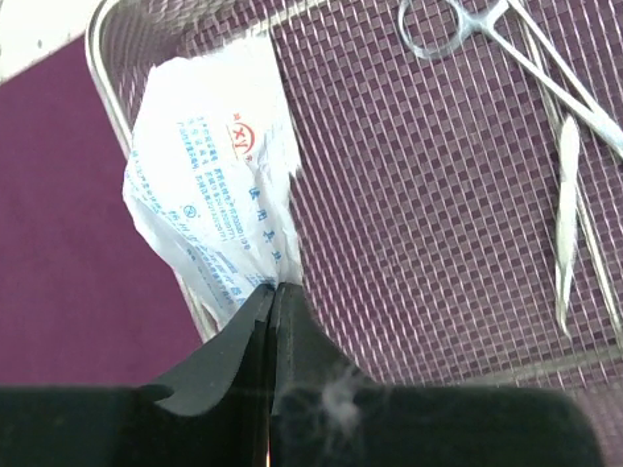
Input: How far into the scene is point column 128, row 228, counting from the camera?
Output: 30.0 cm
Input: what is distance of point column 234, row 102 to the camera
Output: 13.2 cm
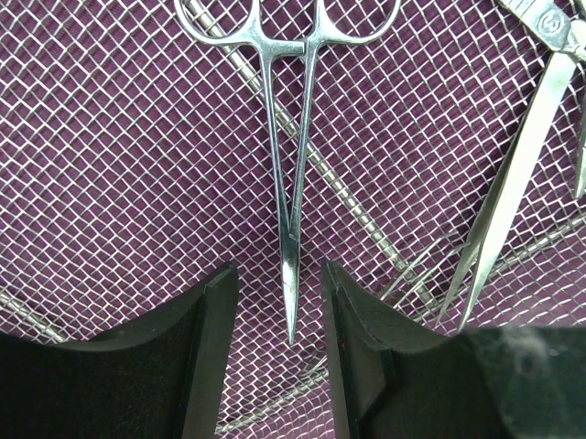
Input: How far into the scene is point column 211, row 46, counting from the camera?
Output: 12.1 cm
Input: what is distance of point column 427, row 308 to the camera
Output: 17.0 cm
